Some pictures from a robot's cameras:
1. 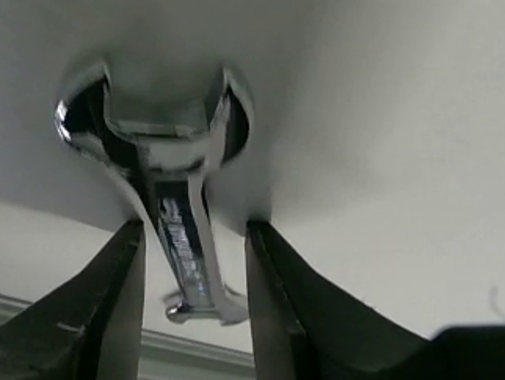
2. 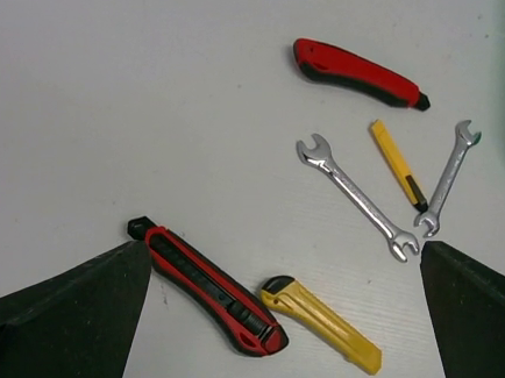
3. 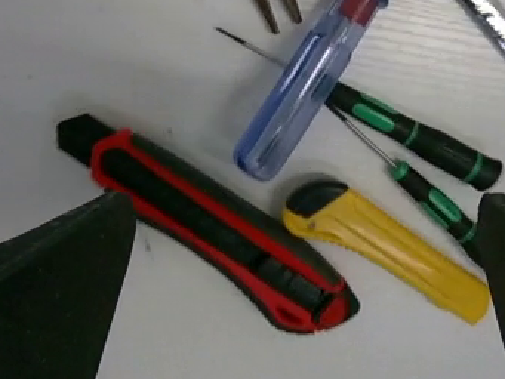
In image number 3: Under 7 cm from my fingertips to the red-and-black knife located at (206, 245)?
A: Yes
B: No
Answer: B: No
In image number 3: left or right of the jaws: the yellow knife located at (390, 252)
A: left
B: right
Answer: B: right
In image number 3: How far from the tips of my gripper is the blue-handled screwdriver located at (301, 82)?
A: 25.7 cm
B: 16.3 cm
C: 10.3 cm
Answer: C: 10.3 cm
